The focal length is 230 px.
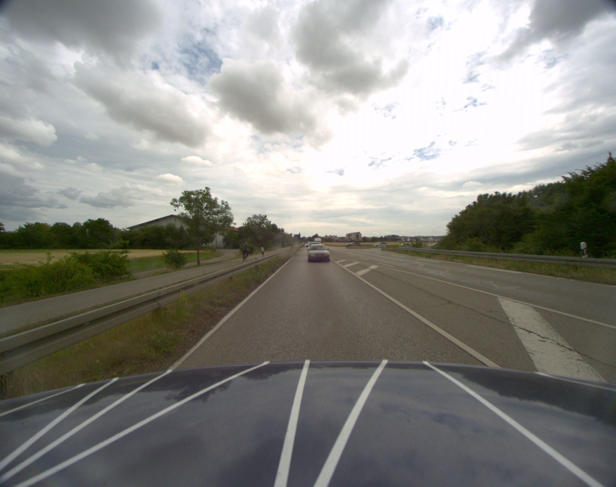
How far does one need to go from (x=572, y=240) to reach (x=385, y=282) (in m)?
13.2

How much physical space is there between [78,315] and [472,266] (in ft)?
56.0

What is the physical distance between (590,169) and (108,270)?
1161 inches

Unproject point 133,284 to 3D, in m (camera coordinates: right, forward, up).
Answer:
(-7.98, 10.42, -1.88)

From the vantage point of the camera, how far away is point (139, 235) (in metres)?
55.7

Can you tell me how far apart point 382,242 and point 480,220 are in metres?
44.9

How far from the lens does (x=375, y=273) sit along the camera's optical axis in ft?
38.2

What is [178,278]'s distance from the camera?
1190 centimetres

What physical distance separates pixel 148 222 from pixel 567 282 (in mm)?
83250

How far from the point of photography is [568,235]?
46.3 feet

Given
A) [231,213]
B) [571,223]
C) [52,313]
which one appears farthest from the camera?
[231,213]

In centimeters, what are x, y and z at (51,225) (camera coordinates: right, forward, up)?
(-7189, 6431, 511)

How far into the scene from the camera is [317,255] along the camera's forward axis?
1839 cm

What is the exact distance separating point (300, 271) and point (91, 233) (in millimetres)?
66169

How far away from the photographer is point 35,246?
53.9 m

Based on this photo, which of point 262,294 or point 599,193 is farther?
point 599,193

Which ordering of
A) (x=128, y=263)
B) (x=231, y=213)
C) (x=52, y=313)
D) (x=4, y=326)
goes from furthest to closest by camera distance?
(x=231, y=213) → (x=128, y=263) → (x=52, y=313) → (x=4, y=326)

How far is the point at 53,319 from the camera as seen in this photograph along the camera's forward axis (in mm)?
5465

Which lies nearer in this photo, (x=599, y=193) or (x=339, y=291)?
(x=339, y=291)

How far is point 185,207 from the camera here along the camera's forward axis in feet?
63.5

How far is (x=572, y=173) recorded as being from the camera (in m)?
15.8

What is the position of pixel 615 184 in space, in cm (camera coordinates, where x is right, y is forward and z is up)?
(1765, 1325, 337)
